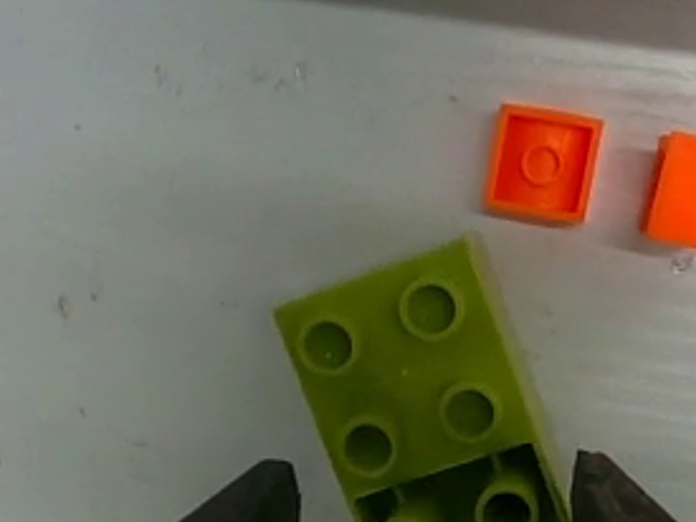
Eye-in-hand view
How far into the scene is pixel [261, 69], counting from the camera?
0.167 m
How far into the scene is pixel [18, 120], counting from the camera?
0.177 m
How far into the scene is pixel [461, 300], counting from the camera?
0.142 m
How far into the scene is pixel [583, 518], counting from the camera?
0.127 m
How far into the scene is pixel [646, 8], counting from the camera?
0.154 m
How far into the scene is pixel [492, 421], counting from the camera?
0.142 m
